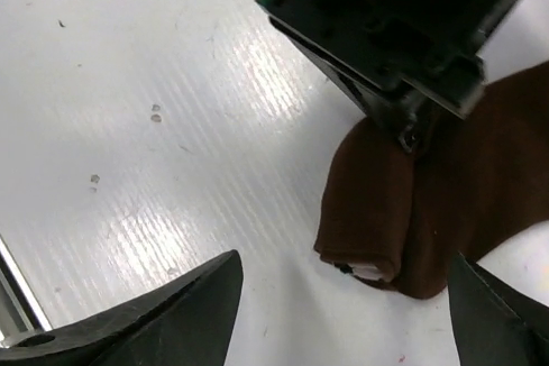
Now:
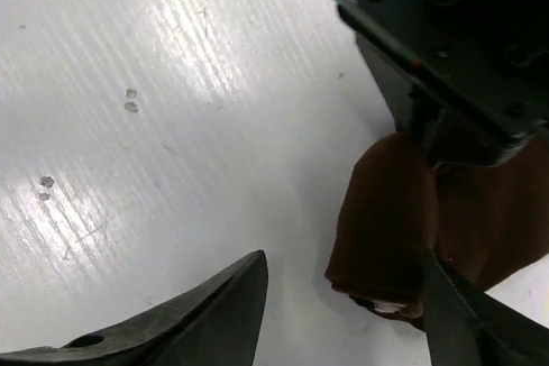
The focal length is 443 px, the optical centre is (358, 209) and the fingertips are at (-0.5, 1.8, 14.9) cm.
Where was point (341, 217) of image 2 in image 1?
[324, 198]
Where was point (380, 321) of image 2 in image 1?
[373, 293]
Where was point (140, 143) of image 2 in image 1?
[163, 145]
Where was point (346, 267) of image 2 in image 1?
[324, 236]
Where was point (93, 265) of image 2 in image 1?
[128, 242]
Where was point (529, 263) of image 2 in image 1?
[518, 233]
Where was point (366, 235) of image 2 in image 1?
[340, 208]
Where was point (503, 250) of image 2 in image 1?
[490, 223]
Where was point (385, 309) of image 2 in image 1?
[366, 274]
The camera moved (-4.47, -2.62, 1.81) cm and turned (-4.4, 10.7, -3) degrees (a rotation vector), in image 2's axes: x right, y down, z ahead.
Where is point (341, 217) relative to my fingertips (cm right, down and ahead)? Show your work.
Match in image 1: (324, 198)
Lens distortion: small
With the camera's turn undone = (324, 198) rotated by (4.4, -10.7, 3) degrees = (240, 159)
Disparity in x = 240 - 341 = -101 px
Pixels from centre = 240 - 358 = -118 px
Depth = (focal length * move right - pixels from centre * move ahead) / disparity = (443 * (-4.47) - (-118) * 1.81) / (-101) = (-1980.21 - (-213.58)) / (-101) = -1766.63 / (-101) = 17.5 cm
Right of the camera = (x - centre x) * depth / focal length = (341 - 358) * 17.5 / 443 = -0.7 cm
Down from the camera = (y - centre y) * depth / focal length = (217 - 209) * 17.5 / 443 = 0.3 cm
From the fingertips = (right, down, depth) - fingertips = (-0.7, 0.3, 17.5) - (-0.5, 1.8, 14.9) = (-0.2, -1.5, 2.6) cm
Between the fingers? no
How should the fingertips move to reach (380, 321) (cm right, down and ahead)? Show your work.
Match in image 1: (373, 293)
Lens distortion: small
With the camera's turn undone = (373, 293) rotated by (4.4, -10.7, 3) degrees = (286, 257)
Disparity in x = 286 - 380 = -94 px
Pixels from centre = 286 - 358 = -72 px
Depth = (focal length * move right - pixels from centre * move ahead) / disparity = (443 * (-4.47) - (-72) * 1.81) / (-94) = (-1980.21 - (-130.32)) / (-94) = -1849.89 / (-94) = 19.7 cm
Right of the camera = (x - centre x) * depth / focal length = (380 - 358) * 19.7 / 443 = 1.0 cm
Down from the camera = (y - centre y) * depth / focal length = (321 - 209) * 19.7 / 443 = 5.0 cm
From the fingertips = (right, down, depth) - fingertips = (1.0, 5.0, 19.7) - (-0.5, 1.8, 14.9) = (1.5, 3.2, 4.8) cm
Between the fingers? no
